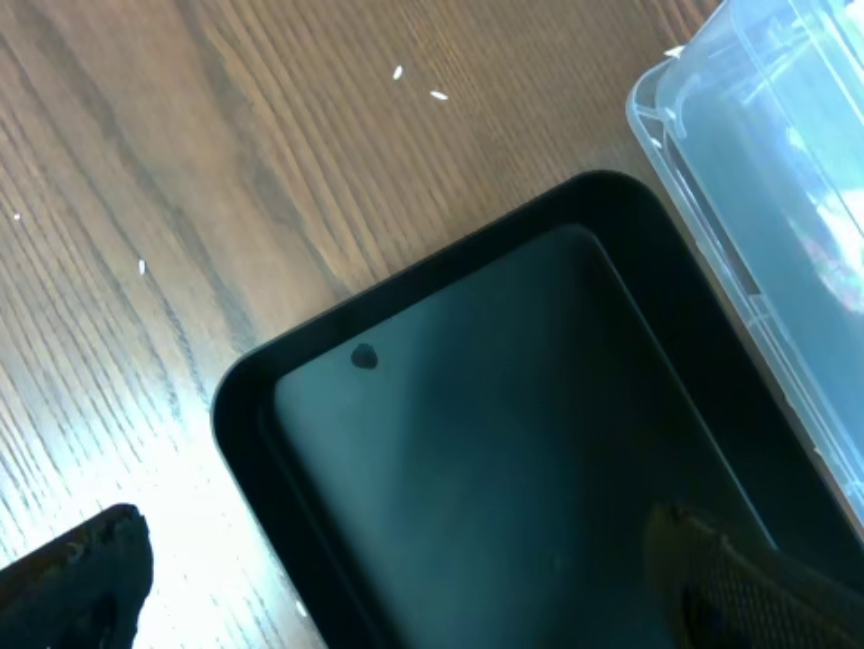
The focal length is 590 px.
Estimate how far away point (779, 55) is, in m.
0.275
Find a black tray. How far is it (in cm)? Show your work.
Position in the image: (460, 431)
Opposite edges: (315, 619), (759, 380)
Apparent span = sqrt((759 - 315)^2 + (619 - 380)^2) = 504 px
Real span ≈ 19.7 cm
Distance = focal length * real span / apparent span = 590 * 19.7 / 504 = 23.1 cm
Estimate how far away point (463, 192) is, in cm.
26.5
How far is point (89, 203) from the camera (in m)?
0.255
